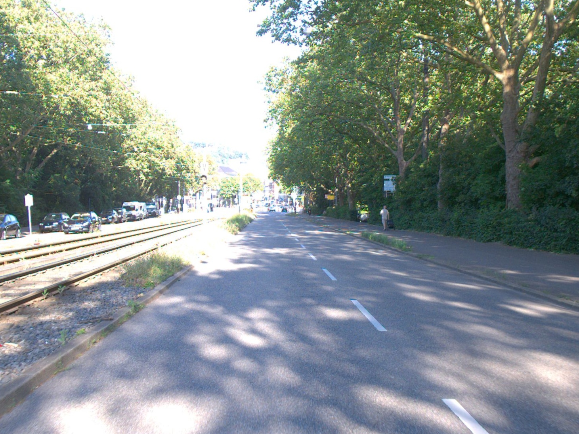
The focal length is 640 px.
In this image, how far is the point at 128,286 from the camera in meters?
12.4

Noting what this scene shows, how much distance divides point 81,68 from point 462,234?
1408 inches

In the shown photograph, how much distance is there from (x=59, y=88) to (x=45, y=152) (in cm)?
2367

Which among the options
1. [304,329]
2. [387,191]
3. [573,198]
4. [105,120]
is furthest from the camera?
[105,120]

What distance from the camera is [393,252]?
84.5ft

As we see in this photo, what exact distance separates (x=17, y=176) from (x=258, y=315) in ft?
196

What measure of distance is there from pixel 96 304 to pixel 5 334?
2280 mm

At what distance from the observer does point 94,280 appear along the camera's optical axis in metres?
13.6

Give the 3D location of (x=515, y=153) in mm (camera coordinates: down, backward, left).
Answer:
(-2434, -25828, -9063)

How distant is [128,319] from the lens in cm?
873

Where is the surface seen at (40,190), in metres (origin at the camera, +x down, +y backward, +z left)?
(-2.64, -66.06, 25.93)

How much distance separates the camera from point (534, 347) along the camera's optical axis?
25.2 ft

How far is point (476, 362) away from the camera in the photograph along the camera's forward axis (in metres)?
6.76

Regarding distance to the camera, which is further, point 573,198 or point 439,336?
point 573,198

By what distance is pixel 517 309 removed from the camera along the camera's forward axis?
1080 cm

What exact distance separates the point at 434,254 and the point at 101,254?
444 inches

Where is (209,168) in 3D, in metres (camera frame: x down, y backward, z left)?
(-1.91, -26.53, 3.35)

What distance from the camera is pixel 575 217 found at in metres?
20.9

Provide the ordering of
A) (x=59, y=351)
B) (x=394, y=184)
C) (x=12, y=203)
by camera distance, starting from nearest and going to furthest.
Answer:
(x=59, y=351), (x=394, y=184), (x=12, y=203)

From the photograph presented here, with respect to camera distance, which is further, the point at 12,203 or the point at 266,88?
the point at 12,203

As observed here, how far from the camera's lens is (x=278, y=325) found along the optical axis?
8.73 m

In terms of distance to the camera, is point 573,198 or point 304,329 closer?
point 304,329

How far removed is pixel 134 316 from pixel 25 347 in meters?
2.23
